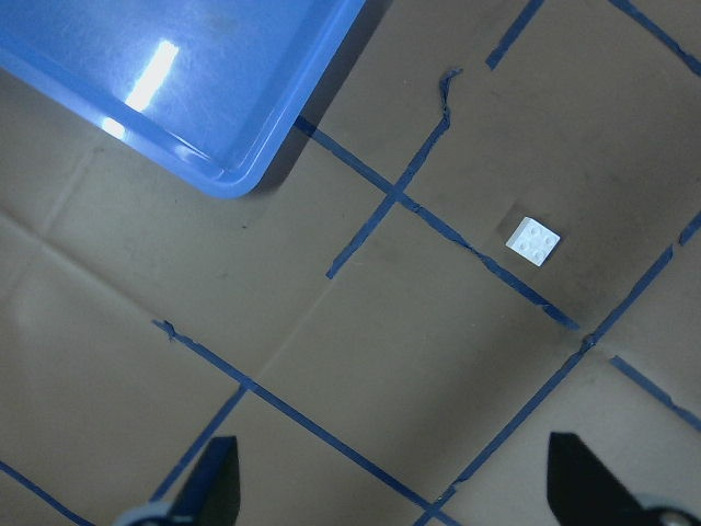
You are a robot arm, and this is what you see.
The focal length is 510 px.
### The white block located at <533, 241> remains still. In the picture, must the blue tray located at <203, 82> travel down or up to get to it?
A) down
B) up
A) down

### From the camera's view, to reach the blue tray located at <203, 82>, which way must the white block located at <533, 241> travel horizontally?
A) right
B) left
B) left

